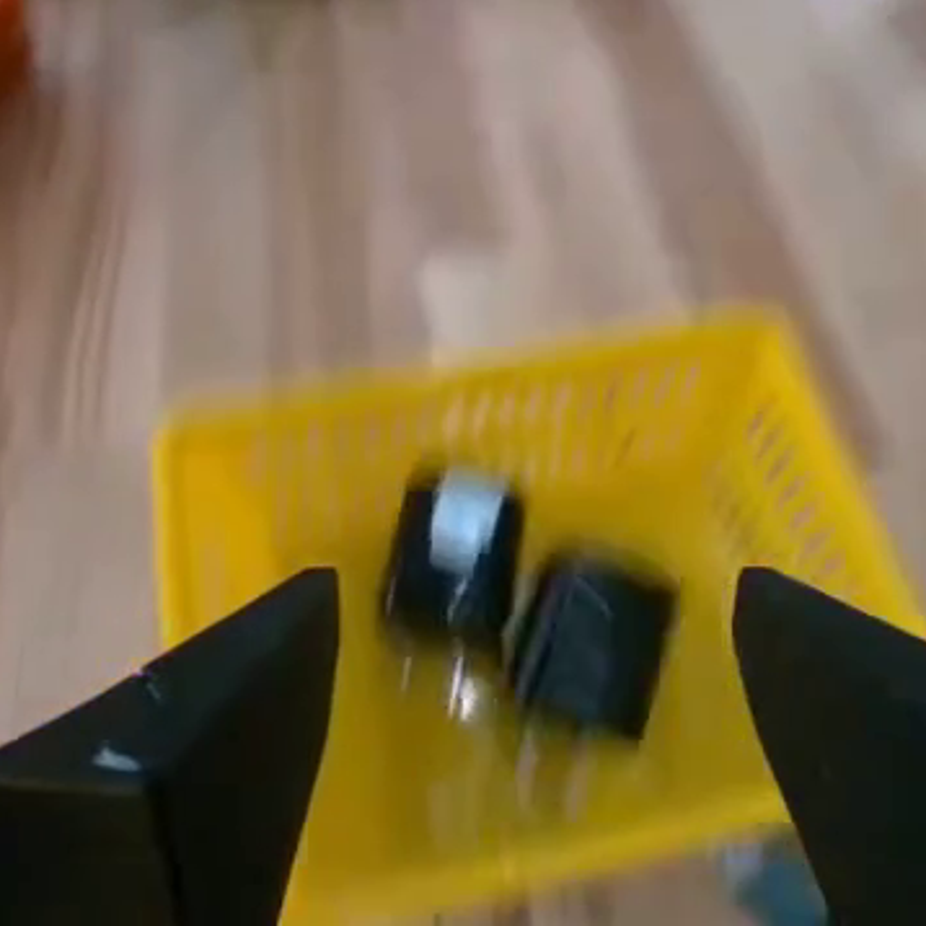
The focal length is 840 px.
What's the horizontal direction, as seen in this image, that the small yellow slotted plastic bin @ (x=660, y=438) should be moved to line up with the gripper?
left
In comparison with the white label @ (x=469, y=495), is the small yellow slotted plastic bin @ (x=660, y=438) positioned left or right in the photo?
right
